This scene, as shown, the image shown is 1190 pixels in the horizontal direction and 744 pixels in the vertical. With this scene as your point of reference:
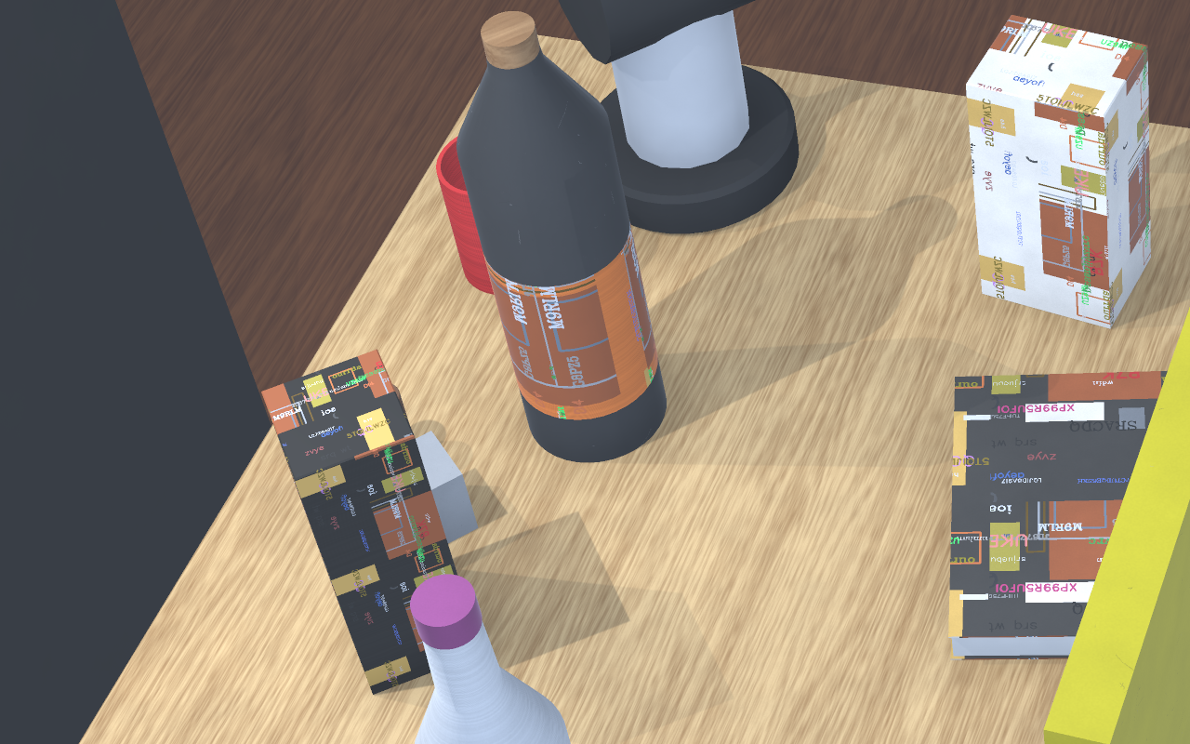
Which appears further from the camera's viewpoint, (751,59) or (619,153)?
(751,59)

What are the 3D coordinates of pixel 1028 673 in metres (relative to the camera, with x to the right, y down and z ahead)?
(0.242, 0.168, 1.516)

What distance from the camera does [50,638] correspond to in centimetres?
221.5

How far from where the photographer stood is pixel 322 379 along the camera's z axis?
4.877 feet

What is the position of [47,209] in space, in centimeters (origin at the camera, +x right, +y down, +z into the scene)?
(-42.3, -12.5, 210.2)

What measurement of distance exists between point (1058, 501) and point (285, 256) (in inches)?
52.36

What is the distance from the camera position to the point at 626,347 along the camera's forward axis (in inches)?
63.70

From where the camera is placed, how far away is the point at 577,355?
5.266 ft

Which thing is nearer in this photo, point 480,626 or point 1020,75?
point 480,626

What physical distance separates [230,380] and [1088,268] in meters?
0.987

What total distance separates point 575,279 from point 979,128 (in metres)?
0.261

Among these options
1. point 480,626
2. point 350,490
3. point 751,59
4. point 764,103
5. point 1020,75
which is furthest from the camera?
point 751,59

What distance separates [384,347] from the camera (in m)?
1.772

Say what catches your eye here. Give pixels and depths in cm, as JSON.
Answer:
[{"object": "box", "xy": [364, 506], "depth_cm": 147.1}]

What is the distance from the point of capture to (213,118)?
2916mm

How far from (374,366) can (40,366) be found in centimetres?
71.6

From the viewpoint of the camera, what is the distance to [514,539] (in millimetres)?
1642

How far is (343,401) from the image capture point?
4.832 feet
